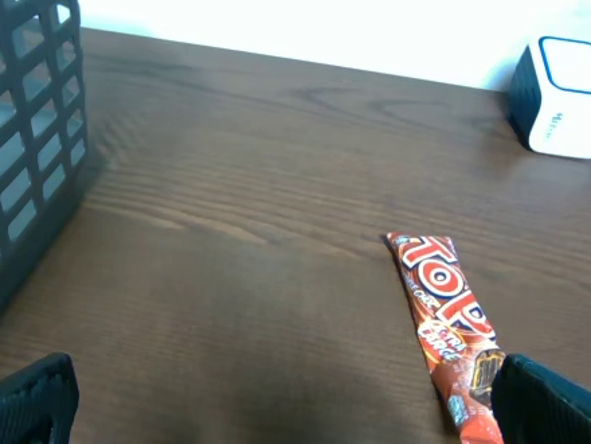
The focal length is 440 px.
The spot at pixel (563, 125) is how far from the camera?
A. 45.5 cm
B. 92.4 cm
A.
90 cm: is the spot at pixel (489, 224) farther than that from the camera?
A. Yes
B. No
B.
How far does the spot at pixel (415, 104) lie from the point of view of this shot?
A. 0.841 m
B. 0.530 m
B.
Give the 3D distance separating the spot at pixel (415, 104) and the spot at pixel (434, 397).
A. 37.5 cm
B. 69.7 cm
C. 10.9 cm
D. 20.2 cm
A.
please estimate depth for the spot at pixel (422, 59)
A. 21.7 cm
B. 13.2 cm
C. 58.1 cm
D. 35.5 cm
C.
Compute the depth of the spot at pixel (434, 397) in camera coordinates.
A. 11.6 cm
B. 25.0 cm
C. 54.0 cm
B.
